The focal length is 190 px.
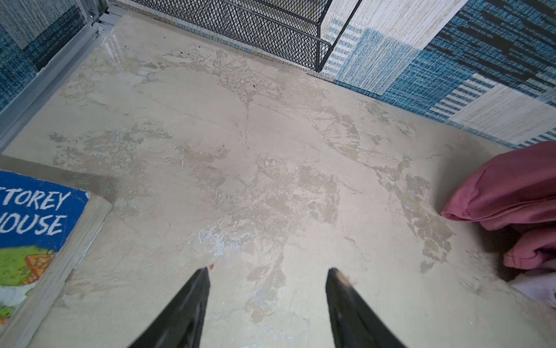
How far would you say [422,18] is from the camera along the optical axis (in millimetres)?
355

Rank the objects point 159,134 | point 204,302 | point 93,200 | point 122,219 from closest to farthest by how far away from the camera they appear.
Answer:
point 204,302
point 93,200
point 122,219
point 159,134

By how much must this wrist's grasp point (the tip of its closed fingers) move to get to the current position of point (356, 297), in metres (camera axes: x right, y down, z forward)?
(0.034, -0.006, -0.022)

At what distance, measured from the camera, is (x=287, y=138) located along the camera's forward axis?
1.110 feet

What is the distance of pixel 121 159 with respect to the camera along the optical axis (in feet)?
0.820

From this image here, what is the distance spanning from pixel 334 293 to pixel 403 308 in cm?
27.1

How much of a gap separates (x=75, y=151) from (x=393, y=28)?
0.546 metres

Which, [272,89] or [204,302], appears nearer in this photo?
[204,302]

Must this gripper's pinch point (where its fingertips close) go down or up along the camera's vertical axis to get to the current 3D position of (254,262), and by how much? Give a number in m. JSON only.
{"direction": "down", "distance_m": 0.057}

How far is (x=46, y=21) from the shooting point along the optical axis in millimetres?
314

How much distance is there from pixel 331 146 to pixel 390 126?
0.581 ft

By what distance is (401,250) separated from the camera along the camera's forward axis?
0.998 feet

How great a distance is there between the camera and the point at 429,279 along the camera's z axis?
29.6cm

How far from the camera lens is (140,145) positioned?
0.865ft

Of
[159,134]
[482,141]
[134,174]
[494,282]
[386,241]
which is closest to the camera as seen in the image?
[134,174]

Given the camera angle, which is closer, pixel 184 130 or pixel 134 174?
pixel 134 174

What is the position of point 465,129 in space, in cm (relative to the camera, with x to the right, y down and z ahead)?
(55.7, -10.1, 54.7)

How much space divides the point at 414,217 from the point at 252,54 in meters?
0.425

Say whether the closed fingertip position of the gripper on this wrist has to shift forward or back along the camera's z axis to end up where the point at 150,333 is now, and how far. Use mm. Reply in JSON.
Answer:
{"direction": "back", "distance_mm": 34}

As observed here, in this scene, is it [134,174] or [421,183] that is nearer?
[134,174]

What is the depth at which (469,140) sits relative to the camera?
49.4cm

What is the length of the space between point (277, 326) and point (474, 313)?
1.015 feet

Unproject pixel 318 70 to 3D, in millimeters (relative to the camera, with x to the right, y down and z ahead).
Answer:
(79, -142, 303)

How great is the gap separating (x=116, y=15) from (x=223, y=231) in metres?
0.417

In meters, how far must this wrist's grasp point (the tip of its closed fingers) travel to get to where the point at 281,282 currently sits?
0.166

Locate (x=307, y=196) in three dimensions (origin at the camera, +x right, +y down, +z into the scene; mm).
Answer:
(60, 40, 300)

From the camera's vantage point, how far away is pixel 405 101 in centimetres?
49.6
